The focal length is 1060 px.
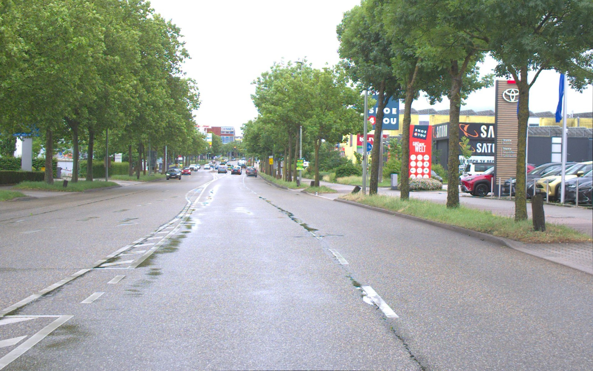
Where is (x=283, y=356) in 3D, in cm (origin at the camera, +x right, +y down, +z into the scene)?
(-8, 140, 856)

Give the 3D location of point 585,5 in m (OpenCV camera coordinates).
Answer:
(5.20, -3.13, 18.92)

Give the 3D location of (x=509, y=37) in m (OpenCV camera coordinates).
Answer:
(4.12, -2.75, 20.27)

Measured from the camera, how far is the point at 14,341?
9058 millimetres

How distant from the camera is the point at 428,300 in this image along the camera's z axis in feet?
39.8

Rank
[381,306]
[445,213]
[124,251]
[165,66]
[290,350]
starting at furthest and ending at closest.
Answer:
[165,66] > [445,213] > [124,251] > [381,306] > [290,350]

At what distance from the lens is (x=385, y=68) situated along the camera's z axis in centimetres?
4146

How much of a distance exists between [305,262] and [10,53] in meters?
20.0

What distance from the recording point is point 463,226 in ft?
80.7

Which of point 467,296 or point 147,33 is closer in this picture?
point 467,296

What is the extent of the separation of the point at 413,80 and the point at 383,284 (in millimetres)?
25120

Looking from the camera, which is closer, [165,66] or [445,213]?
[445,213]

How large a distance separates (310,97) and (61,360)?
6056cm

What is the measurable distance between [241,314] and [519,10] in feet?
34.2

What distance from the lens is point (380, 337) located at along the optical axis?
30.8 feet

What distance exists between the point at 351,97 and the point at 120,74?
580 inches

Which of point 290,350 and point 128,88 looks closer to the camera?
point 290,350

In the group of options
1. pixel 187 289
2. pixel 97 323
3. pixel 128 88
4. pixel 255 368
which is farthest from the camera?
pixel 128 88

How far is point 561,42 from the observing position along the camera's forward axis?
19.1 meters

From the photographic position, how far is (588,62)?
2242 cm

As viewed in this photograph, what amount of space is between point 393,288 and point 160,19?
2690 inches

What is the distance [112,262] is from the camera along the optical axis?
16.4 metres

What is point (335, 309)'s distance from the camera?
1128 centimetres
